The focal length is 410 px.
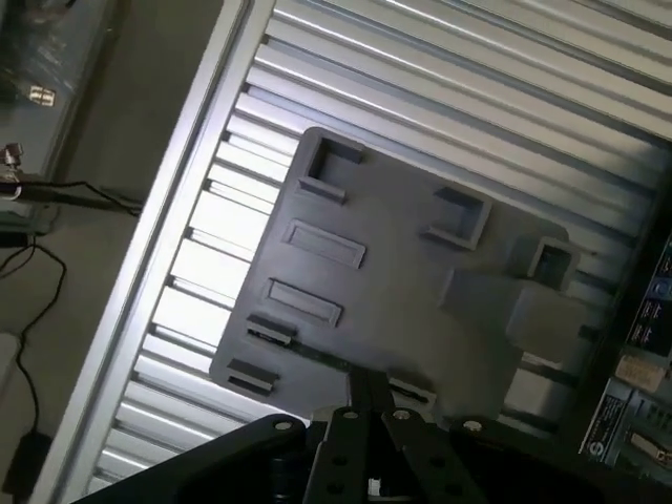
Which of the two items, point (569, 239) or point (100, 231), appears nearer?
point (569, 239)

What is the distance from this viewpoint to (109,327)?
315mm

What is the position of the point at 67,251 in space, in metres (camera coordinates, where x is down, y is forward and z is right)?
(-0.016, 1.189, -0.777)

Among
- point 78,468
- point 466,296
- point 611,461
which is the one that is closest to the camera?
point 466,296

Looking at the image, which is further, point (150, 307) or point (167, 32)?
point (167, 32)

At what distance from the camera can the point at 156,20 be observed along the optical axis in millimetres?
1135

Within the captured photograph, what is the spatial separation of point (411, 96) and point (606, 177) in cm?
16.5

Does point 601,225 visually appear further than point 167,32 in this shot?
No

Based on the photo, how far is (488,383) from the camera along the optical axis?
0.32m

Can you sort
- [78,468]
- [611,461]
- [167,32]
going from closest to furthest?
[611,461], [78,468], [167,32]

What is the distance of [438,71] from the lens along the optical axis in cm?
31.8

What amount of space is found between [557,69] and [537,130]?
5.0cm

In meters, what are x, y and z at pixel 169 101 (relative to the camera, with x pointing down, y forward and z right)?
(-0.430, 1.134, -0.458)

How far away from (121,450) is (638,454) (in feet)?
1.23

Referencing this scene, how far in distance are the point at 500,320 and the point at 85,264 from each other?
4.197ft

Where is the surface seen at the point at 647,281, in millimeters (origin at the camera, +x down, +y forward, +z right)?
(18, 300, 229)

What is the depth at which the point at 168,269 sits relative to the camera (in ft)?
1.04

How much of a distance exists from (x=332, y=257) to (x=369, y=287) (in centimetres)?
3.6

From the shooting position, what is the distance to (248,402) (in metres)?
0.32

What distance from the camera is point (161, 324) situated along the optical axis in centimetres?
31.9

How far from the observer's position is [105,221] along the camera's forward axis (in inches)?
46.55

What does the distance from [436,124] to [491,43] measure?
0.254 feet

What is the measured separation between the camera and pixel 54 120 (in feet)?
3.31
